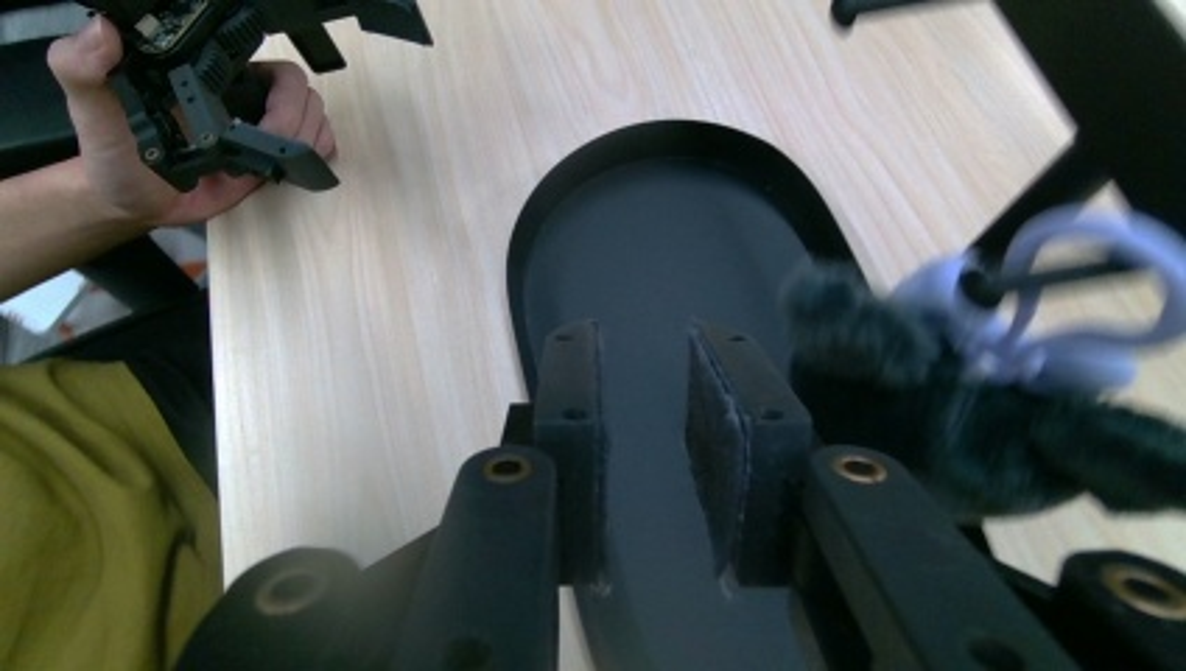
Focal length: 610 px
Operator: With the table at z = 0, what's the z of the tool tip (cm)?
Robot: About 17.3cm.
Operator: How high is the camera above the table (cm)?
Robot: About 28.1cm.
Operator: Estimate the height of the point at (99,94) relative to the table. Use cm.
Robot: About 9.4cm.
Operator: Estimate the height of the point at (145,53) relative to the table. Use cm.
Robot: About 10.6cm.
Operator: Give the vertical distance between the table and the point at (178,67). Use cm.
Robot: About 10.1cm.
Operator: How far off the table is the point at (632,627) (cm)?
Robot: About 0.0cm.
